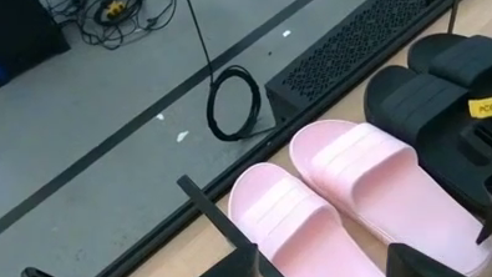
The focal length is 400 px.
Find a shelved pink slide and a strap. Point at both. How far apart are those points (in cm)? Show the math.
Shelved pink slide: pixel (355, 164), depth ~ 43.2 cm
Strap: pixel (480, 58), depth ~ 46.8 cm
Gap in the image plane ~ 19.8 cm
Depth gap = 46.8 - 43.2 = 3.6 cm
Distance = sqrt(gap in the image plane**2 + depth gap**2) = sqrt(19.8**2 + 3.6**2) = 20.1 cm
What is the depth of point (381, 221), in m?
0.43
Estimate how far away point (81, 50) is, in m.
2.13
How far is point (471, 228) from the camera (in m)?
0.40
